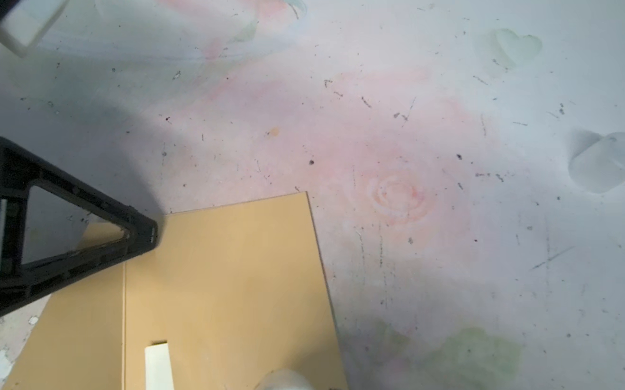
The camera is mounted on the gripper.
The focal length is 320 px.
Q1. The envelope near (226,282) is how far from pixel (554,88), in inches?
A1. 10.2

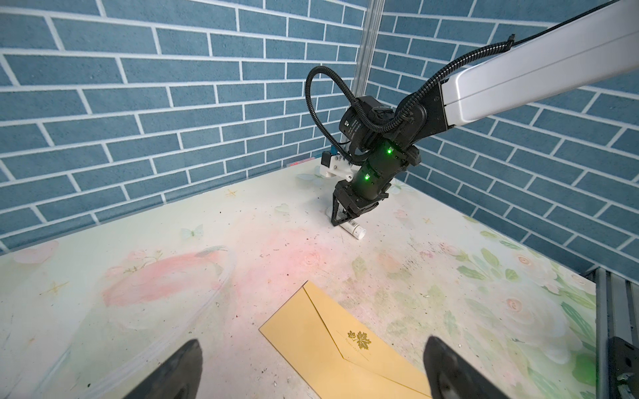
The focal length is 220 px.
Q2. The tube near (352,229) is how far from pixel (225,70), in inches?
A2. 16.6

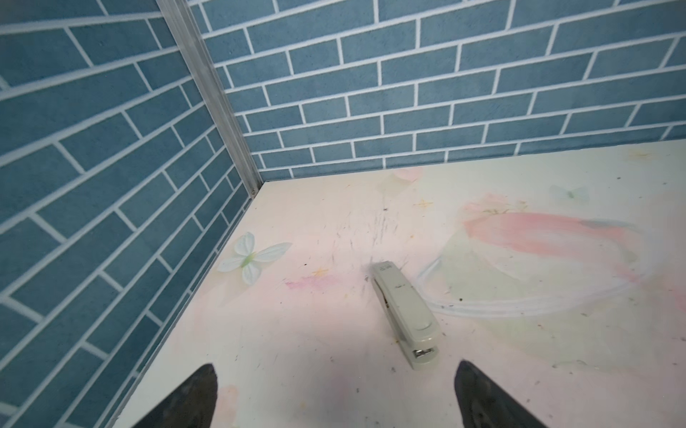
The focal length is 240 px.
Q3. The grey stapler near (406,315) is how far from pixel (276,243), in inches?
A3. 9.7

